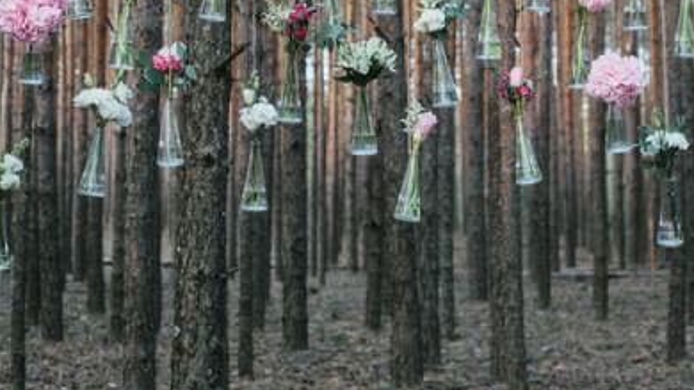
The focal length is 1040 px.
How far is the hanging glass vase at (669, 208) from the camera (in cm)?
460.2
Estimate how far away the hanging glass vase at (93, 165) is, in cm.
459.4
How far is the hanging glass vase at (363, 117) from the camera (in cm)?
470.7
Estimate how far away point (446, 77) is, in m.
4.66
